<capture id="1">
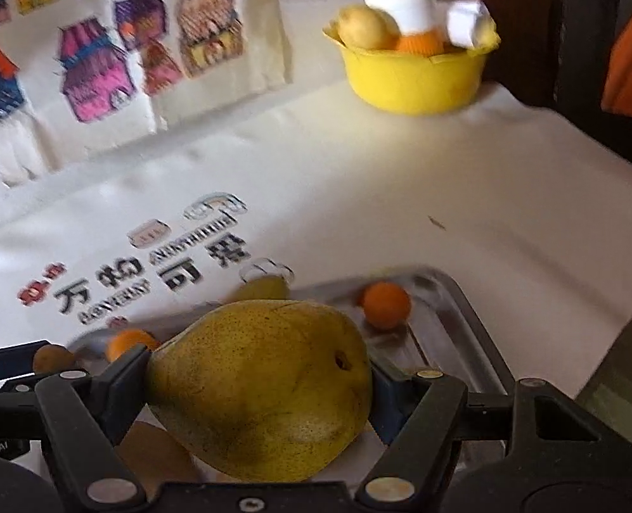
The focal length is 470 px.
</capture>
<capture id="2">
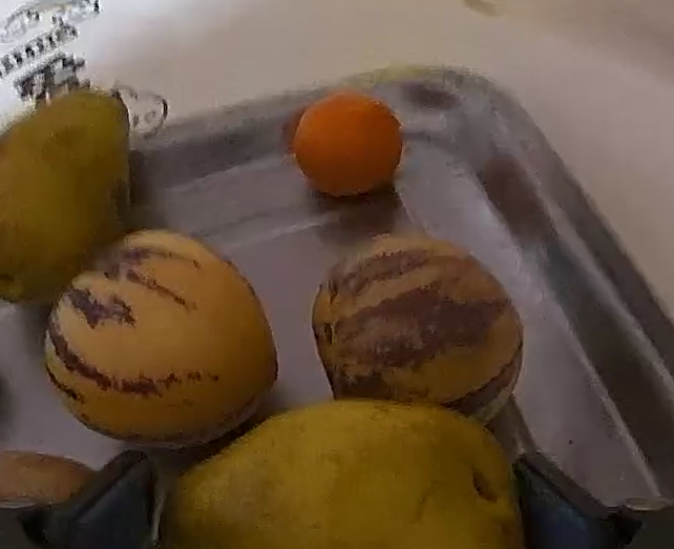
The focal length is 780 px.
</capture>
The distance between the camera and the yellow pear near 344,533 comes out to 10.9 centimeters.
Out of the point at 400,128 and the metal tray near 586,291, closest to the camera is the metal tray near 586,291.
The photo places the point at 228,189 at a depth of 26.3 centimeters.
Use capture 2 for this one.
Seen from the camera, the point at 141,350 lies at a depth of 16.7 centimeters.
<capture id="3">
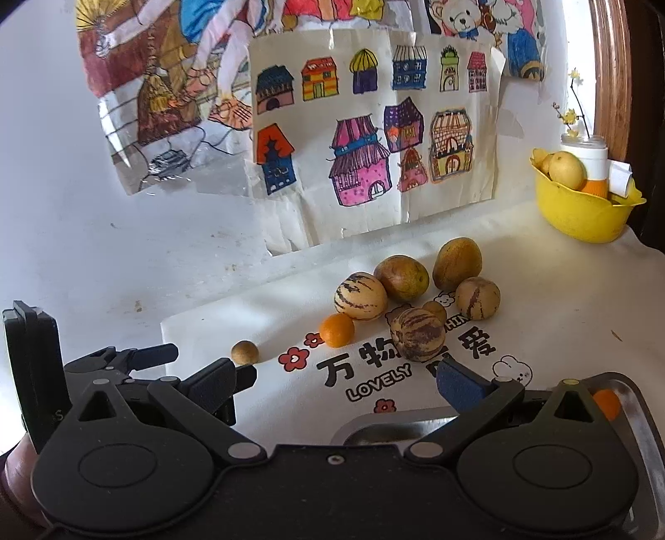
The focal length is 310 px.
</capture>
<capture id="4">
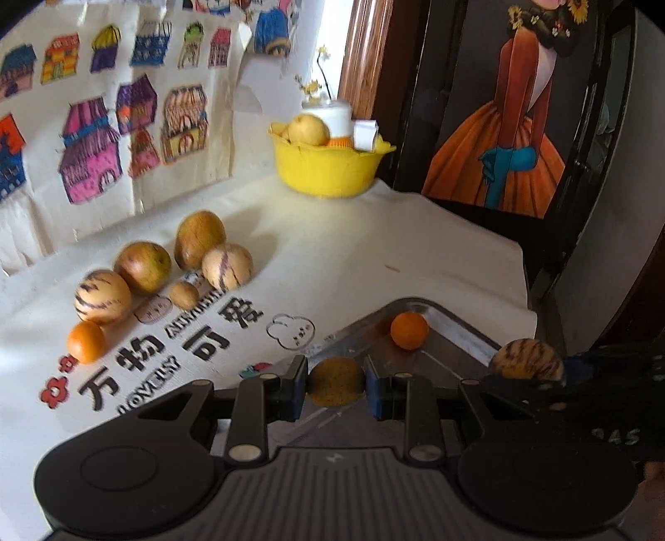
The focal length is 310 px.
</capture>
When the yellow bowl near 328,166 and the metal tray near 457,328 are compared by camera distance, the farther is the yellow bowl.
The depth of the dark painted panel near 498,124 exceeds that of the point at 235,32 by 43.0 centimeters.
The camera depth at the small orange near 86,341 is 17.9 centimeters.
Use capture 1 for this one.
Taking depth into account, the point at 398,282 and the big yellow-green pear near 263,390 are 26.3 centimeters apart.
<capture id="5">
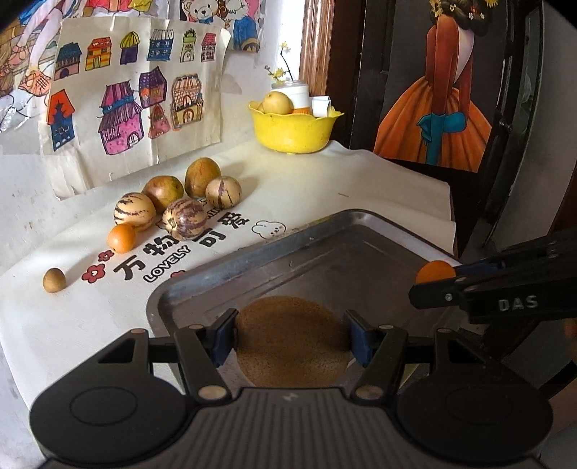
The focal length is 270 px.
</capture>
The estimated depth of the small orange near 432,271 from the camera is 17.8 centimeters.
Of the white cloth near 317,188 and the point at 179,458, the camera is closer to the point at 179,458.
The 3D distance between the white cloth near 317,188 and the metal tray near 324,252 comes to 17.3 centimeters.
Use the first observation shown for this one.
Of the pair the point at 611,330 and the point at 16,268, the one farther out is the point at 16,268.
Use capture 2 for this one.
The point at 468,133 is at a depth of 25.8 centimeters.
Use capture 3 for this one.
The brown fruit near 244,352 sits 29.9 centimeters from the camera.
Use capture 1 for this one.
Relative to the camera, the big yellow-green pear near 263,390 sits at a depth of 10.7 centimeters.
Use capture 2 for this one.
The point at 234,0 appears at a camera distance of 34.6 centimeters.
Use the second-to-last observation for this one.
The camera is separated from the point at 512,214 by 95.7 centimeters.
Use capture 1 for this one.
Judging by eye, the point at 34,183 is 46.3 centimeters from the camera.
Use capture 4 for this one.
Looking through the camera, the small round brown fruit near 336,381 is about 13.4 centimeters away.
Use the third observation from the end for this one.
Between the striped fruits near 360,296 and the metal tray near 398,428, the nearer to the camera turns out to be the metal tray.
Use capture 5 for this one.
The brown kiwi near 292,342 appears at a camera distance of 11.6 centimeters.
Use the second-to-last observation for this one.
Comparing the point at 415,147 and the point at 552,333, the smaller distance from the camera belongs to the point at 415,147.
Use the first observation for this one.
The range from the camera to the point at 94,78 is 44.0 centimeters.
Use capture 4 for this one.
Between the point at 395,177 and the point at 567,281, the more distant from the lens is the point at 567,281.
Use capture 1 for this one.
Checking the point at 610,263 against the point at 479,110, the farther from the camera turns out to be the point at 479,110.
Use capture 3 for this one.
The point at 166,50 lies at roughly 20.8 centimeters from the camera.
